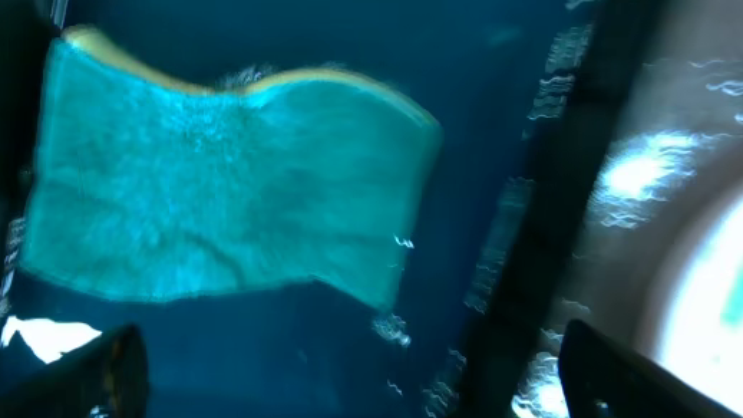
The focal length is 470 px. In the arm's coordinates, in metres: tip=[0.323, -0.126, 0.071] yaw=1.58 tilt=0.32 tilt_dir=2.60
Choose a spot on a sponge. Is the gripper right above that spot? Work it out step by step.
Sponge: pixel (217, 196)
Spot straight below the gripper: (323, 262)
Gap right in the picture ~ -0.030 m
Gap up in the picture ~ 0.022 m
Picture right, in the arm's axes = (cos(yaw), sin(yaw)) = (cos(1.58), sin(1.58)) = (-0.009, 1.000)
Picture up, in the arm's axes = (-sin(yaw), cos(yaw)) = (-1.000, -0.009)
Move = gap right * picture right + gap up * picture up = -0.030 * (-0.009, 1.000) + 0.022 * (-1.000, -0.009) = (-0.022, -0.030) m
Goal = tip + move = (0.323, -0.126) + (-0.022, -0.030) = (0.301, -0.156) m
Distance to move = sqrt((-0.022)**2 + (-0.030)**2) = 0.037 m
Lined up (within 0.02 m)? 0.037 >= 0.02, so no
